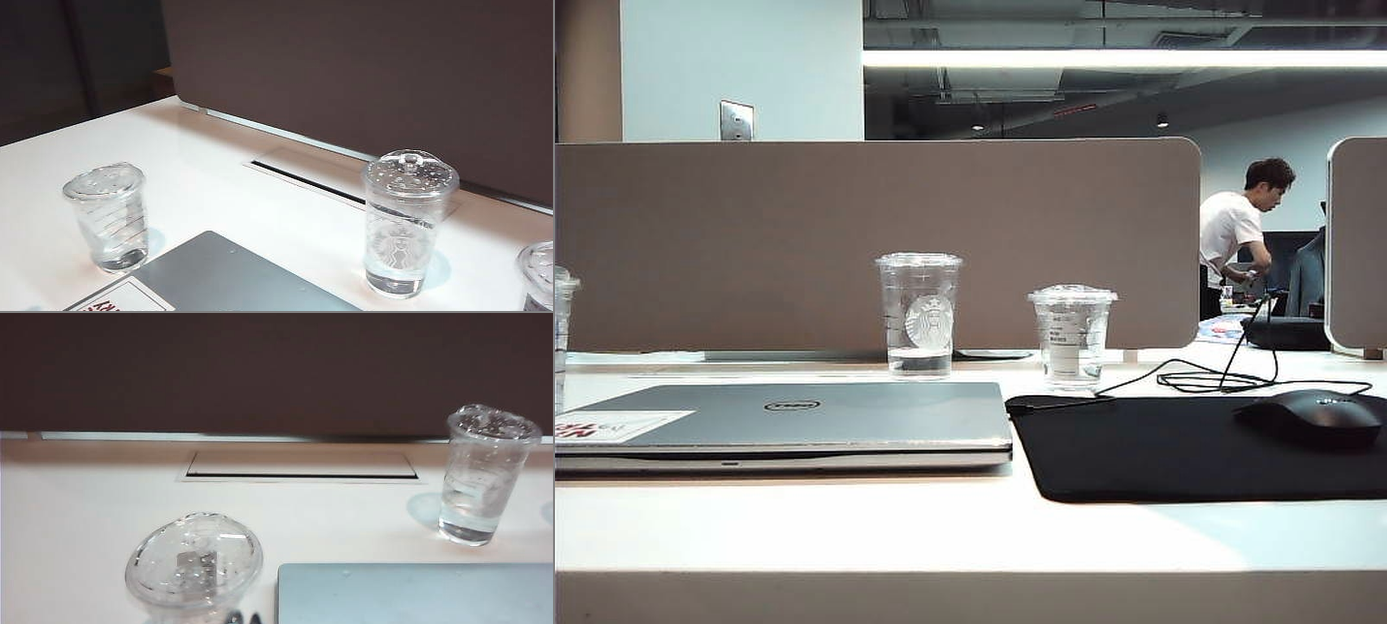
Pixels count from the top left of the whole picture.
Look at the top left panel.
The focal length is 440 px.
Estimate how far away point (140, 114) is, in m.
1.159
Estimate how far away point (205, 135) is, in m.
1.001
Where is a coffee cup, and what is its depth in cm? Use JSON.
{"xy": [110, 217], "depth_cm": 53.4}
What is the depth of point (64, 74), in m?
2.666
